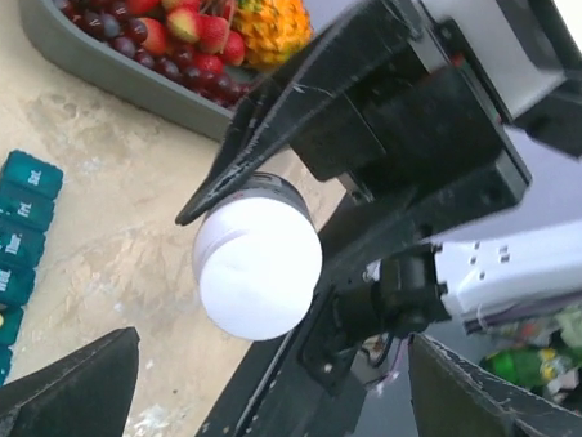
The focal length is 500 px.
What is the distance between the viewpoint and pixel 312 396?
1.715ft

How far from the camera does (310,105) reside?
0.654 feet

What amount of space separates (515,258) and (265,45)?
0.371 m

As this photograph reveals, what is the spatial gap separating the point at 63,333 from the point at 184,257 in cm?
13.9

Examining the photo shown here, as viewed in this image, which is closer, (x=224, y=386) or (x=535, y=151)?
(x=224, y=386)

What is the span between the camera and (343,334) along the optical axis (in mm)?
583

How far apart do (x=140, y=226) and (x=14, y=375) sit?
0.547ft

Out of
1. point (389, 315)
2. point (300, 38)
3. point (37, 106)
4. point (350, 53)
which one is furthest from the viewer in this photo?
point (300, 38)

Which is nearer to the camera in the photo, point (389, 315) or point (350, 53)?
point (350, 53)

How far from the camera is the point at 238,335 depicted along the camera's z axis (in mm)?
171

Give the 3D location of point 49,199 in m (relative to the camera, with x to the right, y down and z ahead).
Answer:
(-0.180, -0.014, 0.376)

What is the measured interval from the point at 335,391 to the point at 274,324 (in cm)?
40.8

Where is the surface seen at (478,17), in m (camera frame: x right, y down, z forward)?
(0.069, -0.074, 0.189)

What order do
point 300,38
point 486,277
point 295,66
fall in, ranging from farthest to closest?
point 300,38 → point 486,277 → point 295,66

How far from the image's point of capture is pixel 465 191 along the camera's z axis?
0.203 meters

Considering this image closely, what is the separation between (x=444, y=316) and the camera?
513mm

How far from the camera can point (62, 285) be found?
0.382 m

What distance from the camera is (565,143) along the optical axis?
28.4 cm

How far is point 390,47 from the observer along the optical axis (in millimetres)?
185

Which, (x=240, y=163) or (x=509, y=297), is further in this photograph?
(x=509, y=297)

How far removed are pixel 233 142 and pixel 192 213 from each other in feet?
0.150

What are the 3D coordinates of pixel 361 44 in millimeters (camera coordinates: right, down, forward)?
(26, -63, 187)
